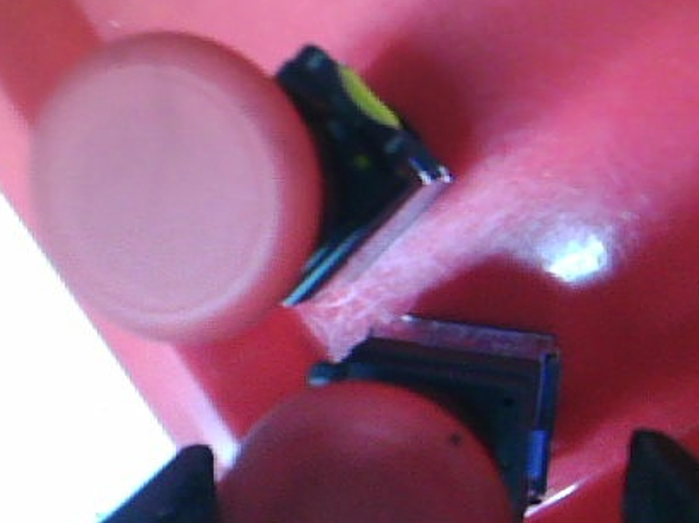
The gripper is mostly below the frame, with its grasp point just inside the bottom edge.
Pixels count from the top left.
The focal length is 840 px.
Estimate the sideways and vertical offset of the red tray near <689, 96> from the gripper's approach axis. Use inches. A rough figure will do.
Right by 2 in; up by 2 in.
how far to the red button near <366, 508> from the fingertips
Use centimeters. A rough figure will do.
2 cm.
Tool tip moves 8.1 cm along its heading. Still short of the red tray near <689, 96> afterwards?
No.
